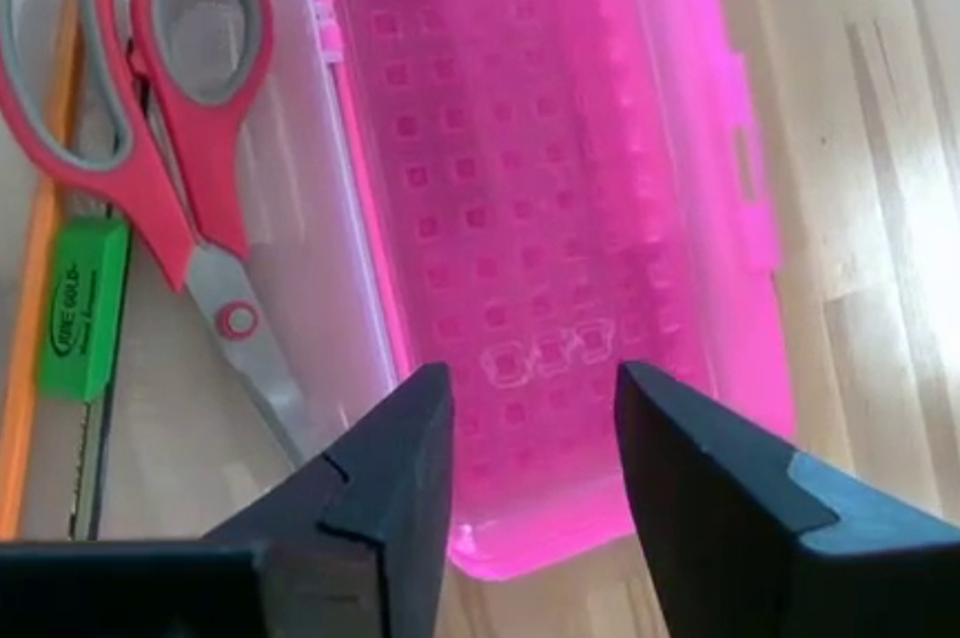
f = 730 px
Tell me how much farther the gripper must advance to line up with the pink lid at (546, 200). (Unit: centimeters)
It's 15 cm.
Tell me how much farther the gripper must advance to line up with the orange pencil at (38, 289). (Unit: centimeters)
It's 8 cm.
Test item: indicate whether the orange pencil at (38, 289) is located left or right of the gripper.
Going by the photo, left.
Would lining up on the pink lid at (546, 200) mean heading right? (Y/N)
Y.
